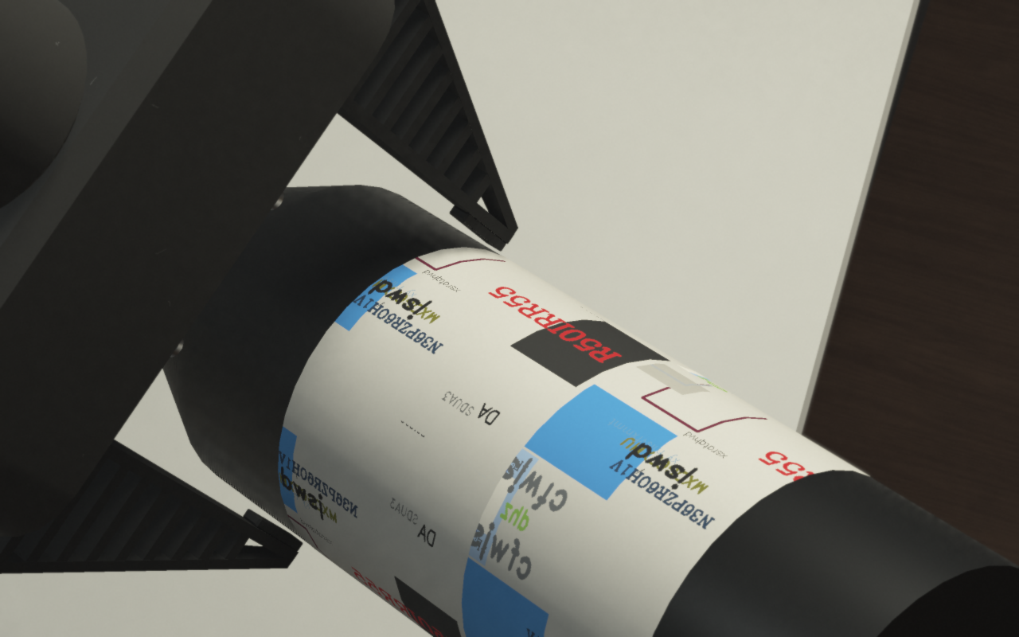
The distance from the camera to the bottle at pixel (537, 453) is 59.0 cm.
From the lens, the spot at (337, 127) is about 98.2 cm away.
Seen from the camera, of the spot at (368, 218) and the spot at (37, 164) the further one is the spot at (368, 218).
